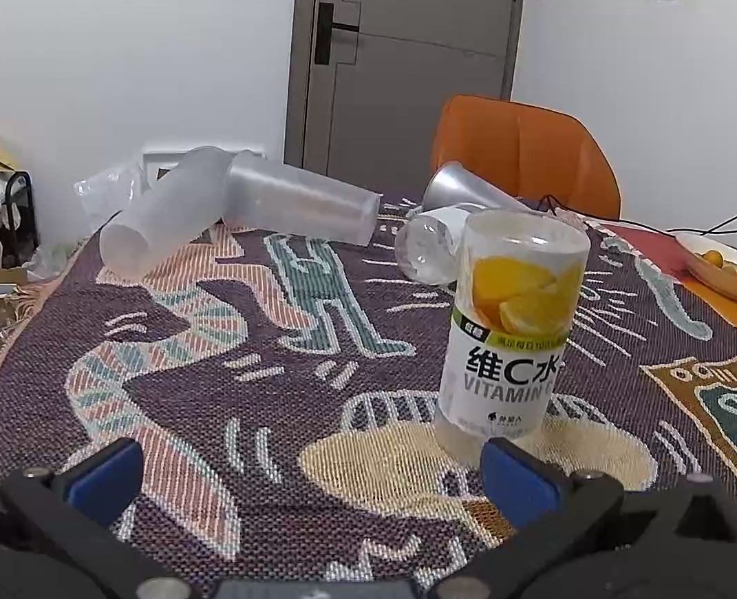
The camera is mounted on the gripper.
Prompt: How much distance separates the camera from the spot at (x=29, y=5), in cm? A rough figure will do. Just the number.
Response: 127

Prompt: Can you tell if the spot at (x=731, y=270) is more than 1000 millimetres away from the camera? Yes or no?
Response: no

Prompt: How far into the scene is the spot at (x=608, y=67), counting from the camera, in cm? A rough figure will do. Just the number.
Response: 128

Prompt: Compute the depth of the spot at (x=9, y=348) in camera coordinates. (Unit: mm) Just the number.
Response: 292

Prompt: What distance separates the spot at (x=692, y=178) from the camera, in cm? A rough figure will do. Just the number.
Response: 103

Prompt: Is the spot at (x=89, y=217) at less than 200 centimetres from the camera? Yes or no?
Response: yes

